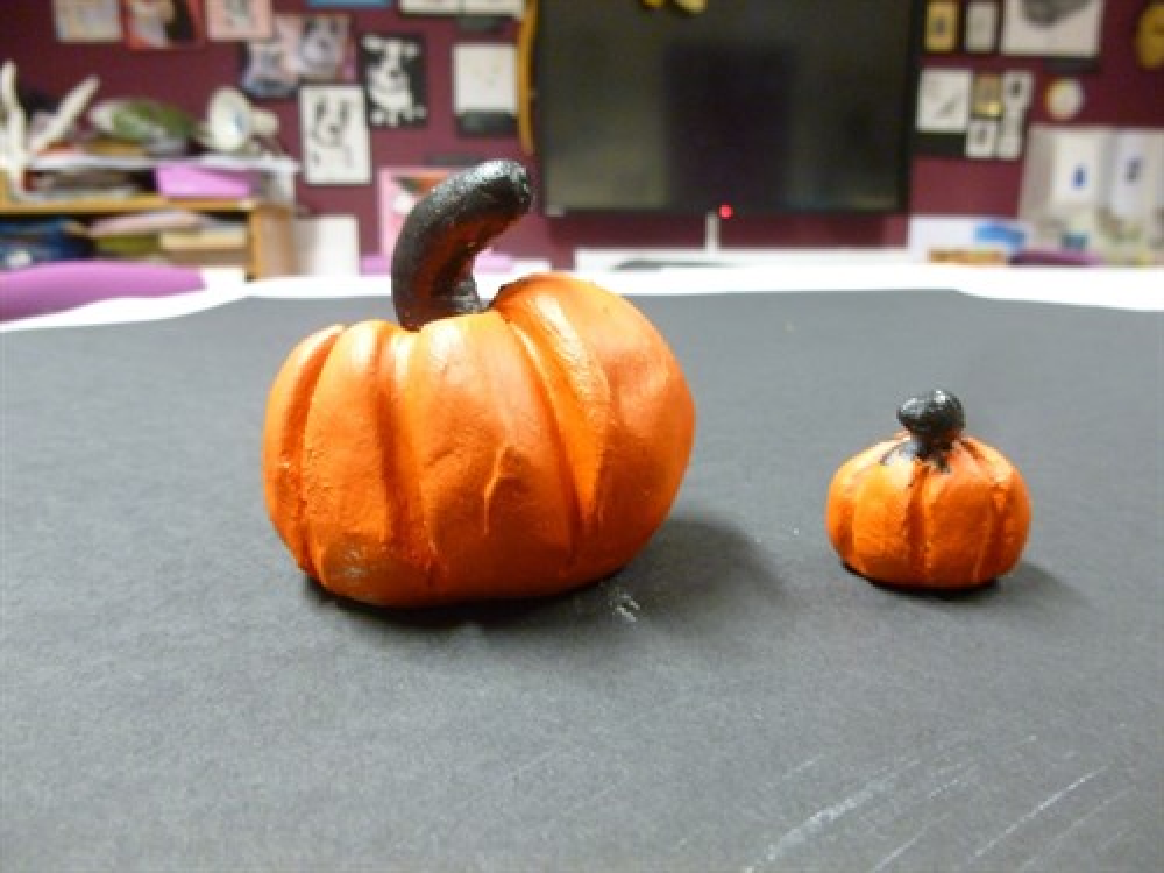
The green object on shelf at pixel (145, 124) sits 142 in from the camera.
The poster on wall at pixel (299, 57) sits 162 in from the camera.
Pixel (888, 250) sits 176 in from the camera.
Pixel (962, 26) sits 170 in from the camera.
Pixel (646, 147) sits 162 in from the camera.
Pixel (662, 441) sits 53 in from the camera.
